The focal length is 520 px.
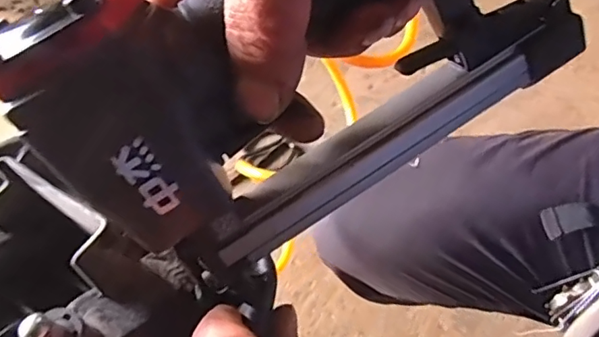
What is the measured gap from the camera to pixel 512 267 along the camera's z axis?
475mm

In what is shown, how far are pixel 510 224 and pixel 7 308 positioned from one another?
38.3cm

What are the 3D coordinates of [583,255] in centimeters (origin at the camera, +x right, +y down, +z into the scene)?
(25.0, 7.5, 46.4)

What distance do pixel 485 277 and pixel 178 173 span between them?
0.380m

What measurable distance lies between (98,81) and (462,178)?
0.372m

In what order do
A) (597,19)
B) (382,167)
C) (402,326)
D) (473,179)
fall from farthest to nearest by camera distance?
(597,19), (402,326), (473,179), (382,167)

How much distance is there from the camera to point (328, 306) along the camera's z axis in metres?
0.804

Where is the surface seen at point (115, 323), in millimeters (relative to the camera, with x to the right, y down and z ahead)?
(-75, 62, 225)

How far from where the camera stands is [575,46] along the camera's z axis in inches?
8.89

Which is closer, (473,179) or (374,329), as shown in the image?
(473,179)

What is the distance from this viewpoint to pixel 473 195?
1.520 ft

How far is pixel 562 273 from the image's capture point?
1.541 feet

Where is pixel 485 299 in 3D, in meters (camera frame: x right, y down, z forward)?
(0.174, 0.120, 0.500)

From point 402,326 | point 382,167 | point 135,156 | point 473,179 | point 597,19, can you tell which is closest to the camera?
point 135,156

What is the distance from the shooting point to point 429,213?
47.0cm

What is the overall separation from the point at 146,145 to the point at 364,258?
14.19 inches

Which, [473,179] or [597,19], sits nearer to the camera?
[473,179]

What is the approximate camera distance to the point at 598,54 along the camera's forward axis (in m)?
1.076

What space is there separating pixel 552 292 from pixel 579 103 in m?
0.649

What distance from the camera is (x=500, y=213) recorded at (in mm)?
462

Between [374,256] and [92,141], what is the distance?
1.214 feet

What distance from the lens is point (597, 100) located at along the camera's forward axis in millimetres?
996
